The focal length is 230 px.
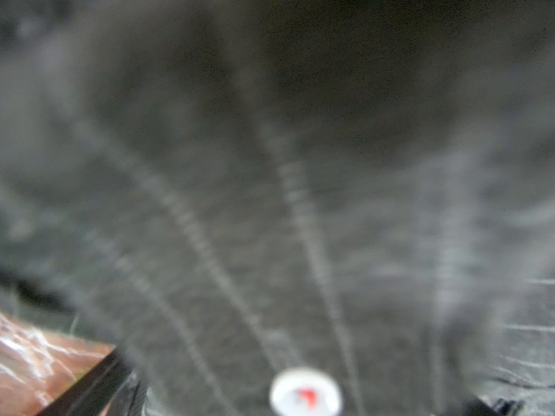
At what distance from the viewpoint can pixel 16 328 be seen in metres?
0.10

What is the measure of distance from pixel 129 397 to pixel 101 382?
2.1 cm

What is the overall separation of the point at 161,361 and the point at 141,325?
0.02 m

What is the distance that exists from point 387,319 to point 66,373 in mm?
150

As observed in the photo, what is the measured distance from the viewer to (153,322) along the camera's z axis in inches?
3.50

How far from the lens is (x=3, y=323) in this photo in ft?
0.32

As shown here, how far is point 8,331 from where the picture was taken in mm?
100

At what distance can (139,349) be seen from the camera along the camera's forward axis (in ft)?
0.27

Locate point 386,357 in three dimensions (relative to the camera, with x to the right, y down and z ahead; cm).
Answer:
(3.9, 5.1, 8.8)

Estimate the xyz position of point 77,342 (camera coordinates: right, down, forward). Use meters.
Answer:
(-0.091, 0.057, 0.102)

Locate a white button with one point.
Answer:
(306,394)

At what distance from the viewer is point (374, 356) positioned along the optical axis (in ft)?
0.29

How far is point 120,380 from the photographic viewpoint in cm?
7.2

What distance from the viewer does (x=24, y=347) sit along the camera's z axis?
0.339ft
